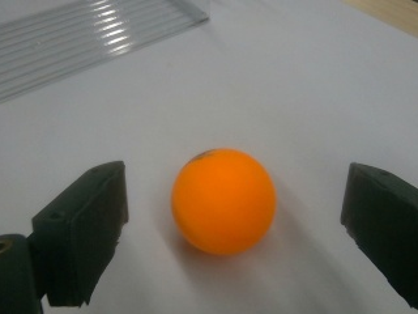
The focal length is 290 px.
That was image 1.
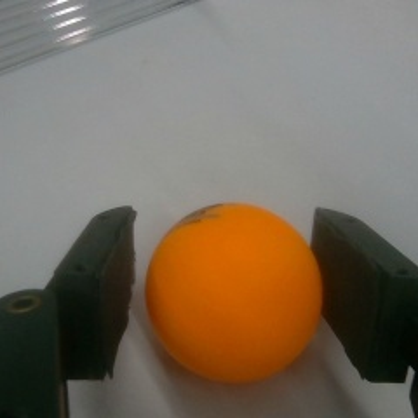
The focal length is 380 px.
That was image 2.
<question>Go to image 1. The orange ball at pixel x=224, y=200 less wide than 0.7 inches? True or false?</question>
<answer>False.</answer>
